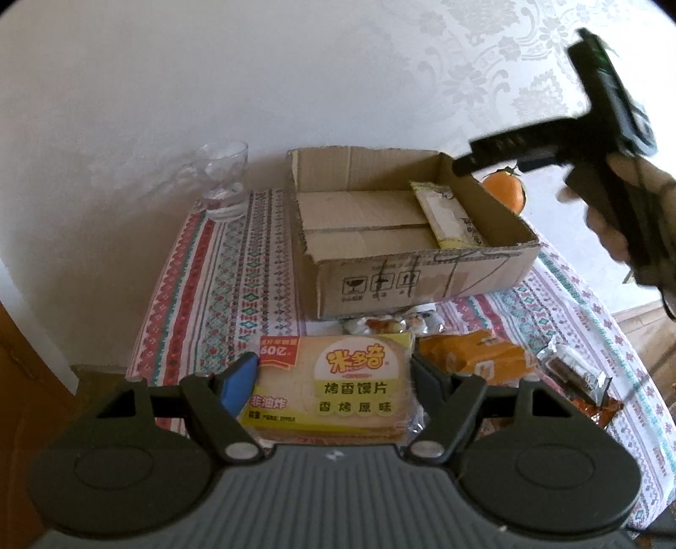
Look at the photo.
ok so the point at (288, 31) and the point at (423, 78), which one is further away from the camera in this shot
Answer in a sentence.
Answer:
Between the point at (288, 31) and the point at (423, 78), the more distant from the lens is the point at (423, 78).
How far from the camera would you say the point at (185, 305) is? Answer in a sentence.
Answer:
Relative to the camera, the point at (185, 305) sits at a depth of 293 mm.
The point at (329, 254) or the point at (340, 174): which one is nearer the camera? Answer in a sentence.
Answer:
Comparing the point at (329, 254) and the point at (340, 174), the smaller distance from the camera belongs to the point at (329, 254).
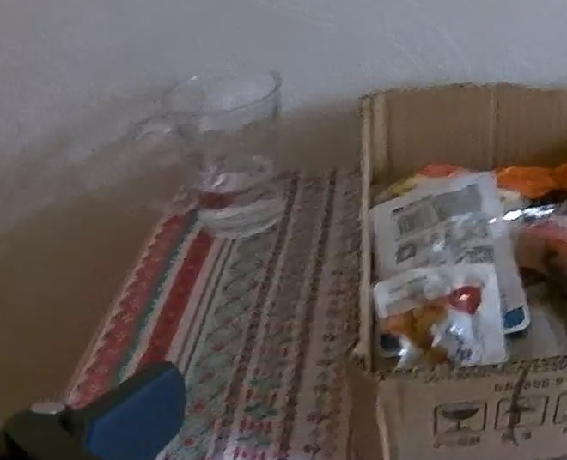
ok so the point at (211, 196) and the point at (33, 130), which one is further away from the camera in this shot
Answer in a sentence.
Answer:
Between the point at (211, 196) and the point at (33, 130), the more distant from the lens is the point at (33, 130).
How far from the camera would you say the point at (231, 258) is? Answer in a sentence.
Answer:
Relative to the camera, the point at (231, 258) sits at a depth of 415 mm.
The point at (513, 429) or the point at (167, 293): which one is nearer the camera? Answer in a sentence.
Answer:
Comparing the point at (513, 429) and the point at (167, 293), the smaller distance from the camera belongs to the point at (513, 429).
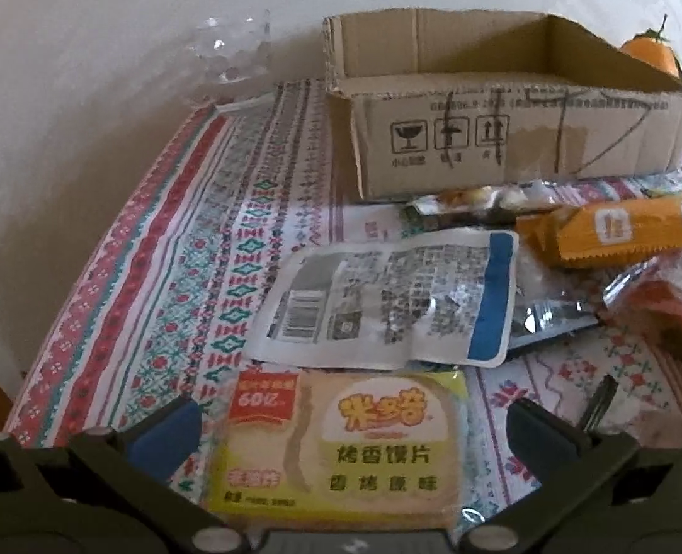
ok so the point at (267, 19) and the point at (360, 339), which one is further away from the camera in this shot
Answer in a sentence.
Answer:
Between the point at (267, 19) and the point at (360, 339), the more distant from the lens is the point at (267, 19).
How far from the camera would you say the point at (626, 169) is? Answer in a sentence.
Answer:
Relative to the camera, the point at (626, 169) sits at a depth of 270 mm.
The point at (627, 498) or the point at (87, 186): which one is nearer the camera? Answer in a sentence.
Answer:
Comparing the point at (627, 498) and the point at (87, 186), the smaller distance from the camera belongs to the point at (627, 498).
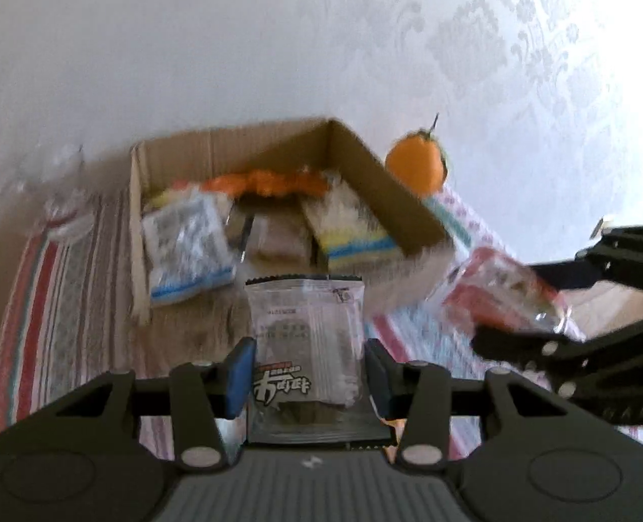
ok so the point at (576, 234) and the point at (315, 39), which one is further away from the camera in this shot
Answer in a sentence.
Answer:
Between the point at (576, 234) and the point at (315, 39), the more distant from the lens is the point at (576, 234).
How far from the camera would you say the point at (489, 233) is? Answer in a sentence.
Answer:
Relative to the camera, the point at (489, 233) sits at a depth of 440 mm.
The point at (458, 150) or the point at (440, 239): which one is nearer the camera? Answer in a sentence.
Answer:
Comparing the point at (458, 150) and the point at (440, 239), the smaller distance from the camera belongs to the point at (440, 239).
